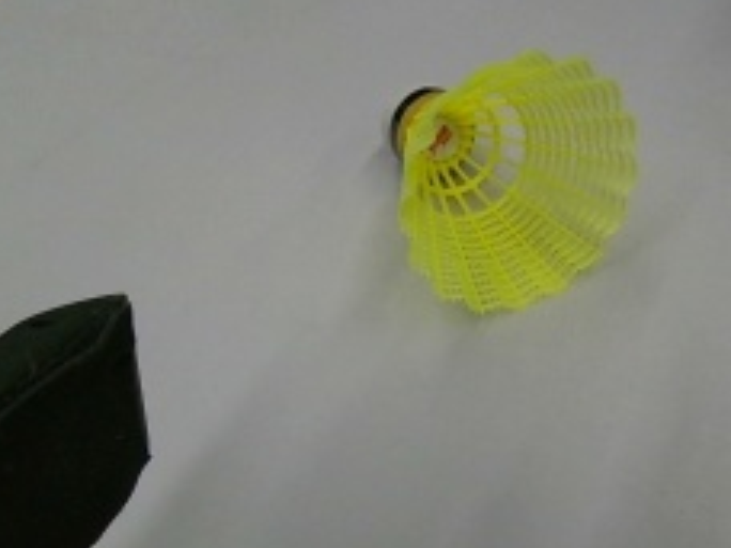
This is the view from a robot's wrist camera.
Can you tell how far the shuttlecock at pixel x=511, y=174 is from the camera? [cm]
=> Somewhere near 20.5 cm.
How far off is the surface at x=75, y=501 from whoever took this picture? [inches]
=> It's 3.1 in away.
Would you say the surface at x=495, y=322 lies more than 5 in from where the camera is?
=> Yes
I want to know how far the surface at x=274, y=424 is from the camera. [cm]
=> Close to 16.6 cm.
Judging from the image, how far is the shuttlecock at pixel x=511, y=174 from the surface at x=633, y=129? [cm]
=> Around 4.3 cm, point to point.
